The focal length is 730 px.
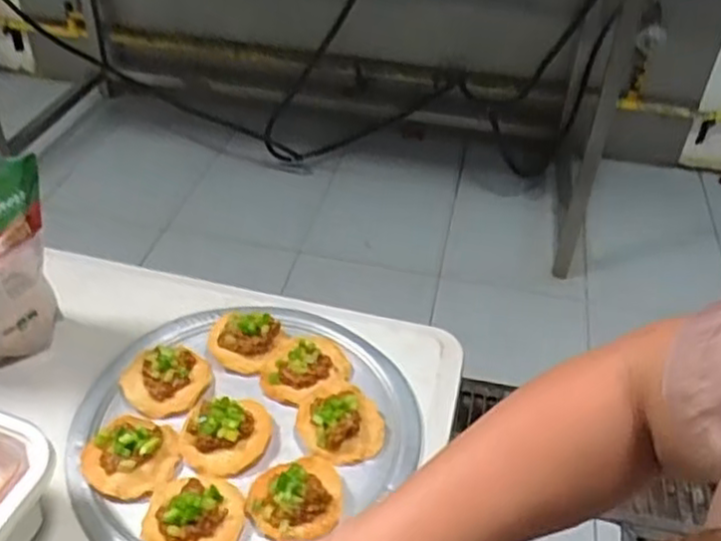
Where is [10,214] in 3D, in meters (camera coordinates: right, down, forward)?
(-0.321, -0.051, 0.672)

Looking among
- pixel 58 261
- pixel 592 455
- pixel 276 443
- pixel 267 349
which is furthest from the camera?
pixel 58 261

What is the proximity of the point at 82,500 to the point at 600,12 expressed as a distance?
196.9 cm

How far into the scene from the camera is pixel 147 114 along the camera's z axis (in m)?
2.645

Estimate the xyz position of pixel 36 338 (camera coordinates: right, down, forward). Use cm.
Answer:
(-33.3, 7.0, 75.1)

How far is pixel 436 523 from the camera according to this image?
1.304 feet

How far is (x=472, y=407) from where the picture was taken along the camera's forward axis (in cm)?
179.5

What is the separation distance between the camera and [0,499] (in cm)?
53.6

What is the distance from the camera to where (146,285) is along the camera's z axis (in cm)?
85.4

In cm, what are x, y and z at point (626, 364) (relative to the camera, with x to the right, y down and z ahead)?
(13.9, 4.9, 37.6)

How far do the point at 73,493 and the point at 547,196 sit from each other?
7.321 ft

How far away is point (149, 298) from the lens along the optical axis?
854 millimetres

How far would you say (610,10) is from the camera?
2.171 m

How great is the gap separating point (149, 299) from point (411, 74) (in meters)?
2.183

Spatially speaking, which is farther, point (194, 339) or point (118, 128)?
point (118, 128)

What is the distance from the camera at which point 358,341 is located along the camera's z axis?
783 mm

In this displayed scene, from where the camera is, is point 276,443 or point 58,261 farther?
point 58,261

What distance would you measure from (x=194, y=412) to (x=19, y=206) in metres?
0.250

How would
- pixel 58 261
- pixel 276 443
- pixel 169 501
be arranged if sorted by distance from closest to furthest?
1. pixel 169 501
2. pixel 276 443
3. pixel 58 261

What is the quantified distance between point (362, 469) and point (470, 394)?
1222mm

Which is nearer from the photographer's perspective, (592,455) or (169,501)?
(592,455)

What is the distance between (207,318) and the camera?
0.799m

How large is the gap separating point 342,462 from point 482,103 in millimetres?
2397
